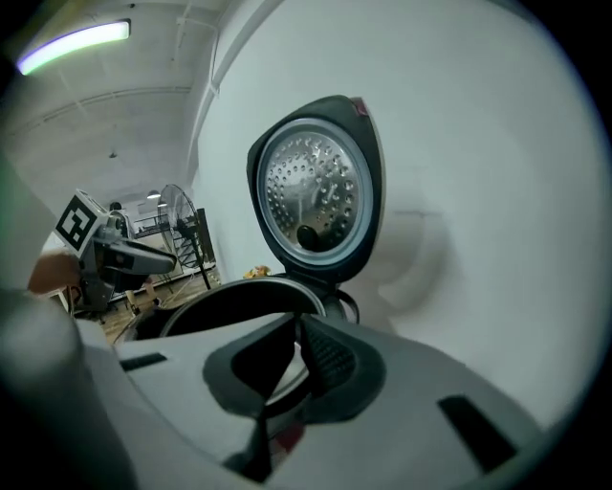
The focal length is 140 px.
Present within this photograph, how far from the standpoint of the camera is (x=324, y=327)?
82 mm

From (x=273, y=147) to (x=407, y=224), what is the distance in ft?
0.907

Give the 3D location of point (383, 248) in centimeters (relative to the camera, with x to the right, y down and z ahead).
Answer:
(17.6, 0.7, 27.3)

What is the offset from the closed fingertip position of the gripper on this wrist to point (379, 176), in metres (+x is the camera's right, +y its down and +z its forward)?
(0.088, -0.122, 0.020)

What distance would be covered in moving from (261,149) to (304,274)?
0.245 m

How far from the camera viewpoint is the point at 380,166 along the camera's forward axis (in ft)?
0.400

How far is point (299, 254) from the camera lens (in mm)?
274

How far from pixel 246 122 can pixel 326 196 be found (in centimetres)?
66.3

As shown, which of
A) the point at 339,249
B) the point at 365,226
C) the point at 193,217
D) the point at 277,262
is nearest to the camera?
the point at 365,226

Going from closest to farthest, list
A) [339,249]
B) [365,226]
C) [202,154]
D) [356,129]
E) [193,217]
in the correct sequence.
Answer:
[356,129]
[365,226]
[339,249]
[193,217]
[202,154]

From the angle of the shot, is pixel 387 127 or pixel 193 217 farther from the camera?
pixel 193 217

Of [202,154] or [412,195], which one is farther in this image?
[202,154]

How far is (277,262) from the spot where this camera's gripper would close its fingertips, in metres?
0.508

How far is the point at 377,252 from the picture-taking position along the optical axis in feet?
0.935

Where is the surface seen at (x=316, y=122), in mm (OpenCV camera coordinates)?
(22, -153, 149)

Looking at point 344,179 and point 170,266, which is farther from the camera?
point 170,266

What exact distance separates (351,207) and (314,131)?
0.111 meters

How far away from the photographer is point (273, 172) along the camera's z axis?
9.79 inches

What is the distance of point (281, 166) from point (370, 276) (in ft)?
0.968

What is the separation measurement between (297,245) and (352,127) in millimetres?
206

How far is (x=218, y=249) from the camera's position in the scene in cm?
152.0

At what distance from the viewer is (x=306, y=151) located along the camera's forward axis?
18.5 centimetres

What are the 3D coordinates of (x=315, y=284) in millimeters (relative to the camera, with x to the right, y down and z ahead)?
(29, 72, 253)

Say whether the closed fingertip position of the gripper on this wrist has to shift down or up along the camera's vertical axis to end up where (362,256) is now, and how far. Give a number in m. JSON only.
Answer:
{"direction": "up", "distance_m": 0.039}

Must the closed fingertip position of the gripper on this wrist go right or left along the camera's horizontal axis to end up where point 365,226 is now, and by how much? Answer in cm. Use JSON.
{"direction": "right", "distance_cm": 8.6}

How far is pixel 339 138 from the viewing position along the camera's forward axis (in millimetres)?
141

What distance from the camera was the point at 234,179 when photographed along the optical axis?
0.750 m
